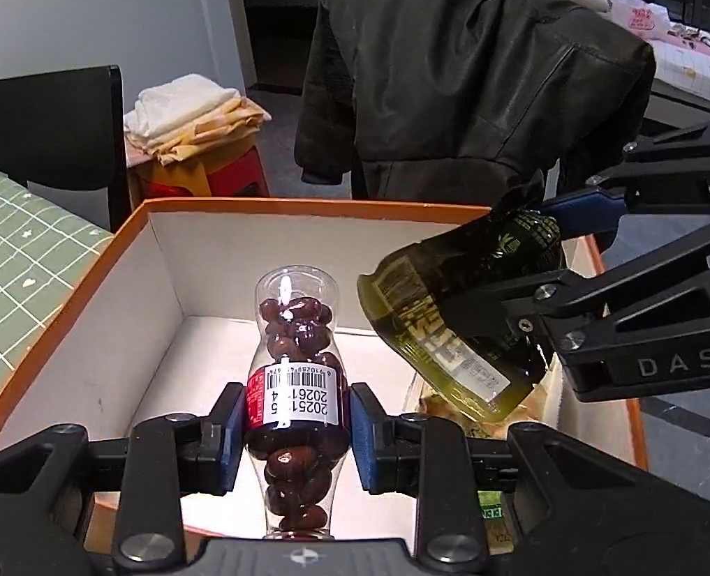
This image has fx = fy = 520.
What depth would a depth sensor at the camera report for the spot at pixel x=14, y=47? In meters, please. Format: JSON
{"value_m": 0.867}
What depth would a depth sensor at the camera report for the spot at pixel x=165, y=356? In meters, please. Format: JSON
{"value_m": 0.380}
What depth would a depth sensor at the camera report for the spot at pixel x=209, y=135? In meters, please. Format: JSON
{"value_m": 0.984}
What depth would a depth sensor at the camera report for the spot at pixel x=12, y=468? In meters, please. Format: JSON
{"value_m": 0.074}
